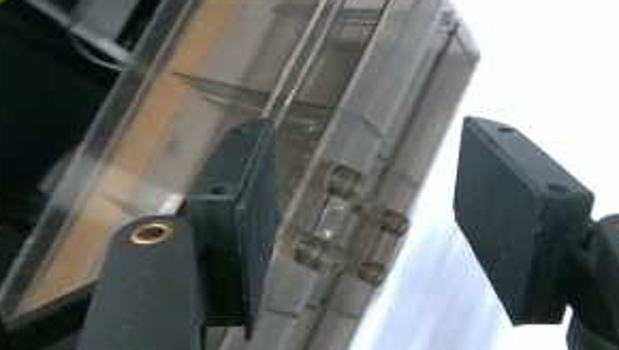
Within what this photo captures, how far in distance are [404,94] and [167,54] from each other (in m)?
0.138

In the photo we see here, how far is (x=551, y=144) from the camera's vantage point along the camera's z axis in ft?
0.677

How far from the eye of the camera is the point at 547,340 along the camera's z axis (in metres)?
0.179

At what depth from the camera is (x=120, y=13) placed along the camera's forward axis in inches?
60.50

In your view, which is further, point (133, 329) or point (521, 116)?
point (521, 116)

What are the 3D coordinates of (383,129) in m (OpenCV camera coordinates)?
(0.032, -0.020, 0.202)

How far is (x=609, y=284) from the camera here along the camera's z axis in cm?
6.5

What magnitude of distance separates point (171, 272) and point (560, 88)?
208 mm

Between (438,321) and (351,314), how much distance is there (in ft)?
0.137

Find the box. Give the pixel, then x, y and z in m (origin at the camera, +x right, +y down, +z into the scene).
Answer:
[289, 88], at (-0.007, -0.031, 0.166)

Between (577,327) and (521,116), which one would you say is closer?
(577,327)

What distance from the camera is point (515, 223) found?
0.082m

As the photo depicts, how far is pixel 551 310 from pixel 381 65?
0.129 meters

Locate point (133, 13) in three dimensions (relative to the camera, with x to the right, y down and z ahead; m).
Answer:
(-0.620, -0.570, 1.669)

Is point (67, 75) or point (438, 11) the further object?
point (67, 75)

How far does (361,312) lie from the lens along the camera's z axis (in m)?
0.230

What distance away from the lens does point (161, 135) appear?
27.0cm

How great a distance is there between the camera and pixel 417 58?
0.204m
